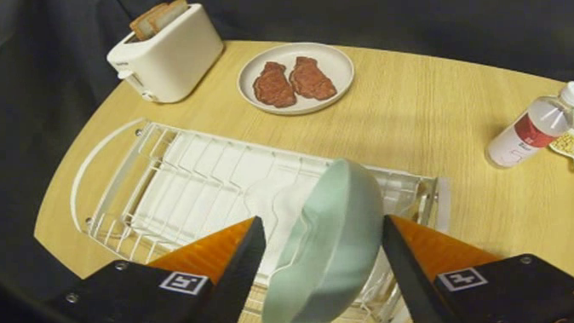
Is the point at (209, 100) further away from the camera than the white toaster? True or false? true
Does the photo show a round dish? True or false? true
How much distance separates the camera from the plastic bottle? Round it. It's 21 cm away.
Find a light wooden table. Give the pixel, then the depth in cm. (408, 107), 39 cm
